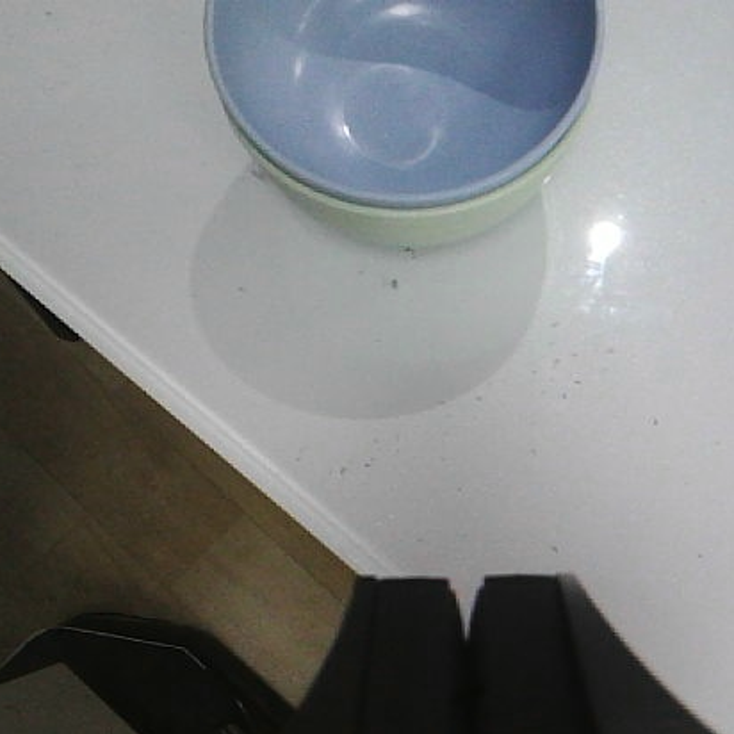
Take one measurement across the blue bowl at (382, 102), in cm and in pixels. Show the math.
True size: about 11.8 cm
Opposite edges: (223, 104), (583, 104)
Size in pixels = 583 - 223 = 360 px
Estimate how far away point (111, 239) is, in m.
0.35
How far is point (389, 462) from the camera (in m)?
0.32
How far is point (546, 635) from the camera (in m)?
0.10
